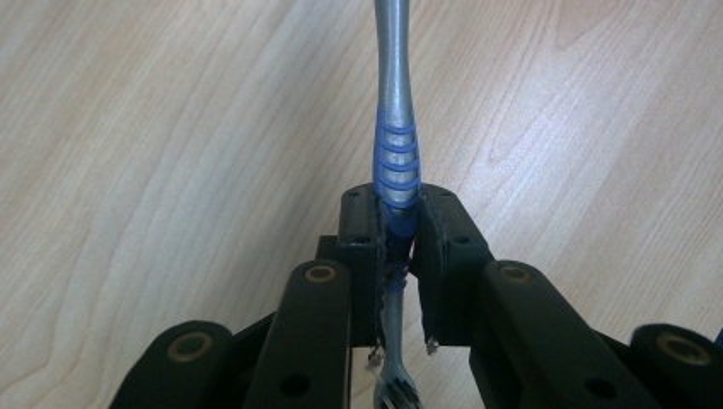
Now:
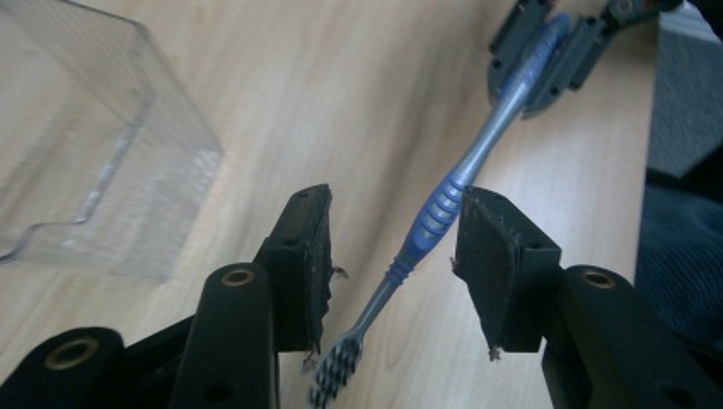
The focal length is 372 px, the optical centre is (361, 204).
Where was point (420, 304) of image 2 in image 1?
[551, 95]
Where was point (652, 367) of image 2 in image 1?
on the gripper
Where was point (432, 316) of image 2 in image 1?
[562, 114]
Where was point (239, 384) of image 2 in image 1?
on the gripper
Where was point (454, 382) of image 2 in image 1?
[567, 199]
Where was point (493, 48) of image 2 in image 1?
moved
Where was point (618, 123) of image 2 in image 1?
out of view
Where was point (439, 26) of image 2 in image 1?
out of view
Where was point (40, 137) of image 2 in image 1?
out of view
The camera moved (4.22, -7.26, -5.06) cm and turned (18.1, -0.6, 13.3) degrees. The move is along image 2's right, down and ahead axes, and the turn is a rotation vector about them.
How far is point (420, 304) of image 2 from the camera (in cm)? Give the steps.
Same point in image 1: (551, 95)
Lens distortion: small
Corrected for the turn = (551, 95) rotated by (-18.1, 0.6, -13.3) degrees = (530, 176)
Shift in y = 176 − 304 = -128 px
Pixels from centre = 176 − 204 = -28 px
Depth = (focal length × move down − pixels from centre × move ahead) / shift = (372 × (-7.26) − (-28) × (-5.06)) / (-128) = (-2700.72 − 141.68) / (-128) = -2842.4 / (-128) = 22.2 cm
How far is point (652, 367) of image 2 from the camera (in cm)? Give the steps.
Same point in image 1: it moves with the camera, so can't triangulate
Estimated depth ≈ 5.0 cm
